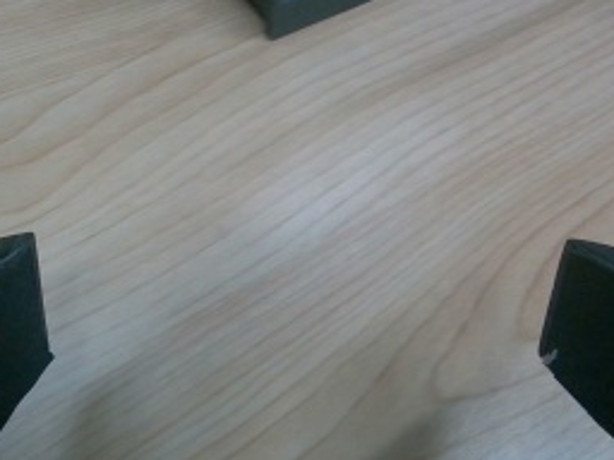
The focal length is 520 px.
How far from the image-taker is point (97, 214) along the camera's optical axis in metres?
0.133

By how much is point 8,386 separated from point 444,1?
196mm

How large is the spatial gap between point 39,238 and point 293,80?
0.093 meters

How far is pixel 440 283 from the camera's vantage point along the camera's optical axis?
0.450 ft

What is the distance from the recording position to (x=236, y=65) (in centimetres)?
17.0

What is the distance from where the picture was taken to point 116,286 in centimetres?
12.3

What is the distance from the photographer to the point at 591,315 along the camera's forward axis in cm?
8.5

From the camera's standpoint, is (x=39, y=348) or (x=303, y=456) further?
(x=303, y=456)

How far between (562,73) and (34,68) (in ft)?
0.579

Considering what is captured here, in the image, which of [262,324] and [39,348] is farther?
[262,324]

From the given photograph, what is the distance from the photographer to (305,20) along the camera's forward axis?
18.2 centimetres

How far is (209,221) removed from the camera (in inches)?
5.40

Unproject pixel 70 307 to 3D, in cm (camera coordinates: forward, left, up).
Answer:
(11.8, 5.6, -1.9)

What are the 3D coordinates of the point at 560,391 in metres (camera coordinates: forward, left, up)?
(0.126, -0.058, -0.037)

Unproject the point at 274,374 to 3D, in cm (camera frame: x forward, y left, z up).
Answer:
(11.8, 0.8, -3.3)

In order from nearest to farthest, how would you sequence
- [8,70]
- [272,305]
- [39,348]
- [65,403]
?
[39,348], [65,403], [272,305], [8,70]

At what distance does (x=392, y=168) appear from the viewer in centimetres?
15.6

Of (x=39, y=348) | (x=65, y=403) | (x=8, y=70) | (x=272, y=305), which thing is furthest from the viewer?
(x=8, y=70)

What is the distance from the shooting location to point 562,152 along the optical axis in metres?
0.169

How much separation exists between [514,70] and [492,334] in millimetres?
100

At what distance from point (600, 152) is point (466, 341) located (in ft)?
0.274

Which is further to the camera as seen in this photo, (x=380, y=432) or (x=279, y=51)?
(x=279, y=51)

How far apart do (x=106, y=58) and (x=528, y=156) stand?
136 millimetres
